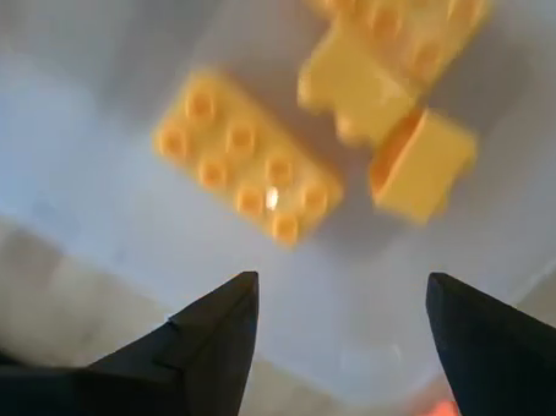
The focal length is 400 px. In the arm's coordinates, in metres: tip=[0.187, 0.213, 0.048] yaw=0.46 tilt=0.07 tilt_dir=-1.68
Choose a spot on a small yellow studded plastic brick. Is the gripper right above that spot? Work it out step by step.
Small yellow studded plastic brick: at (219, 138)
Spot straight below the gripper: (343, 210)
Error right in the image ~ -0.043 m
Error up in the image ~ 0.035 m
Image right, in the arm's axes = (cos(yaw), sin(yaw)) = (cos(0.46), sin(0.46)) = (0.896, 0.444)
Image up, in the arm's axes = (-sin(yaw), cos(yaw)) = (-0.444, 0.896)
Move = error right * image right + error up * image up = -0.043 * (0.896, 0.444) + 0.035 * (-0.444, 0.896) = (-0.054, 0.012) m
Goal = tip + move = (0.187, 0.213) + (-0.054, 0.012) = (0.133, 0.225) m
Distance to move = sqrt((-0.054)**2 + 0.012**2) = 0.055 m
Lined up (within 0.02 m)? 0.055 >= 0.02, so no
